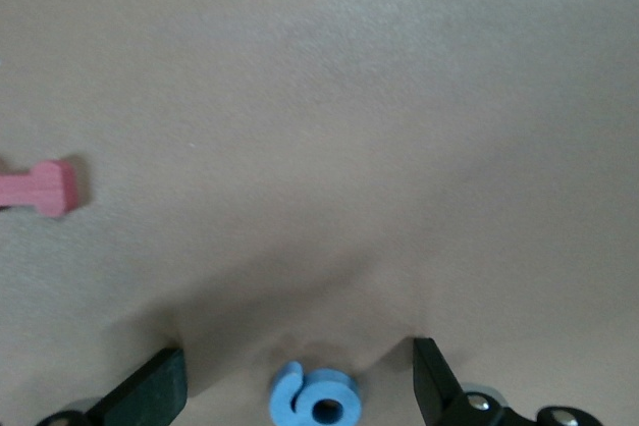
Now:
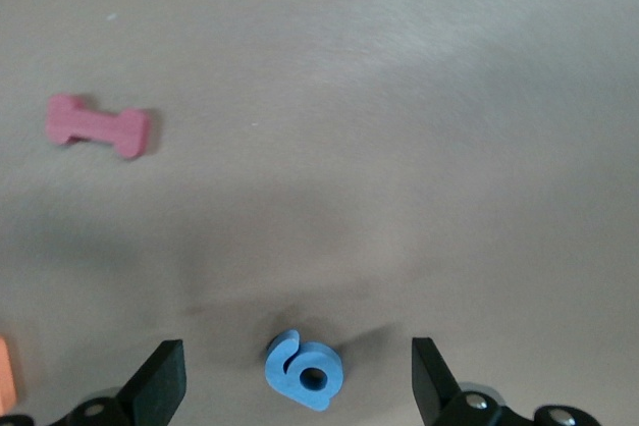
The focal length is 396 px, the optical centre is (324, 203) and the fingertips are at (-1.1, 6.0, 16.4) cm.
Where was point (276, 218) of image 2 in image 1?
[243, 243]
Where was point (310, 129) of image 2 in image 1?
[256, 136]
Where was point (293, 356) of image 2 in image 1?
[299, 391]
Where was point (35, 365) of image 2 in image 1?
out of view
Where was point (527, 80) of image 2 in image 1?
[487, 23]
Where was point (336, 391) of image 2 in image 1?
[356, 419]
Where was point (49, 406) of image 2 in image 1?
out of view
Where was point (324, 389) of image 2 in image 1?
[342, 420]
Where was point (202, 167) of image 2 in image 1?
[145, 207]
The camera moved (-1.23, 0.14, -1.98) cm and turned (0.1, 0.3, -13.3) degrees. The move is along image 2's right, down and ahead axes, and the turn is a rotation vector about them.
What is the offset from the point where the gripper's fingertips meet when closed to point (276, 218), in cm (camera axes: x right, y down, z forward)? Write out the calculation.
Match in image 1: (243, 243)
Lens distortion: small
Corrected for the turn = (243, 243) rotated by (-0.1, -0.3, 13.3) degrees = (234, 224)
Parallax in x = 234 - 276 = -42 px
Pixels from centre = 234 - 324 = -90 px
Depth = (focal length · move right - pixels from centre · move ahead) / parallax = (396 · (-1.23) - (-90) · (-1.98)) / (-42) = (-487.08 - 178.2) / (-42) = -665.28 / (-42) = 15.8 cm
Right of the camera = (x - centre x) · depth / focal length = (276 - 324) · 15.8 / 396 = -1.9 cm
Down from the camera = (y - centre y) · depth / focal length = (218 - 203) · 15.8 / 396 = 0.6 cm
From the fingertips = (right, down, depth) - fingertips = (-1.9, 0.6, 15.8) - (-1.1, 6.0, 16.4) = (-0.8, -5.4, -0.6) cm
Between the fingers? no
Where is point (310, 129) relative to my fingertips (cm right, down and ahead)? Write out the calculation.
Match in image 1: (256, 136)
Lens distortion: small
Corrected for the turn = (256, 136) rotated by (-0.1, -0.3, 13.3) degrees = (271, 123)
Parallax in x = 271 - 310 = -39 px
Pixels from centre = 271 - 324 = -53 px
Depth = (focal length · move right - pixels from centre · move ahead) / parallax = (396 · (-1.23) - (-53) · (-1.98)) / (-39) = (-487.08 - 104.94) / (-39) = -592.02 / (-39) = 15.2 cm
Right of the camera = (x - centre x) · depth / focal length = (310 - 324) · 15.2 / 396 = -0.5 cm
Down from the camera = (y - centre y) · depth / focal length = (129 - 203) · 15.2 / 396 = -2.8 cm
From the fingertips = (right, down, depth) - fingertips = (-0.5, -2.8, 15.2) - (-1.1, 6.0, 16.4) = (0.6, -8.8, -1.2) cm
Between the fingers? no
